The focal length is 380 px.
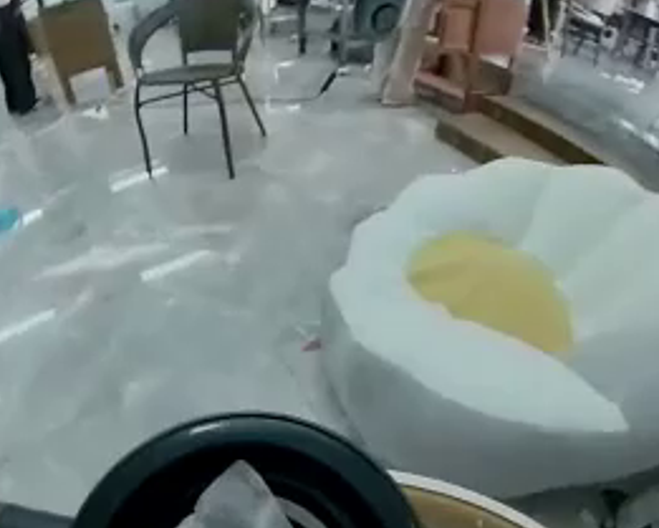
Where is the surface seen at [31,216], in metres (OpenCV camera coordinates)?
(-1.248, -0.280, 1.389)

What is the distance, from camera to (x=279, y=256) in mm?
1210

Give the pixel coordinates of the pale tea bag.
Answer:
[223,514]

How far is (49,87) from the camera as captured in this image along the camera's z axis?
9.188ft

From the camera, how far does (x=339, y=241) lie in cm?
128.8

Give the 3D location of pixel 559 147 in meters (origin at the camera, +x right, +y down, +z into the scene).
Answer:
(1.101, -0.597, 1.816)

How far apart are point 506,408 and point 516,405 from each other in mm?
14

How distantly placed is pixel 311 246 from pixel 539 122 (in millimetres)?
1444

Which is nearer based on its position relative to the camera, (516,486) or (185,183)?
(516,486)

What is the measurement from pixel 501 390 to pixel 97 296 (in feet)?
3.55

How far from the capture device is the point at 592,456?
1.442 ft

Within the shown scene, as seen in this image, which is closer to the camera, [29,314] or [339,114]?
[29,314]

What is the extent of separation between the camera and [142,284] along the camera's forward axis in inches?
42.76

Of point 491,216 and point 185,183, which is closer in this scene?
point 491,216

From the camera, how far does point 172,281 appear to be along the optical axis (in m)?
1.10

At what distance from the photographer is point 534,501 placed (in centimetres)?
67.7

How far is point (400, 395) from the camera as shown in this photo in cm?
58.2

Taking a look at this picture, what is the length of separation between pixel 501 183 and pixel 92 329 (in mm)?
1183
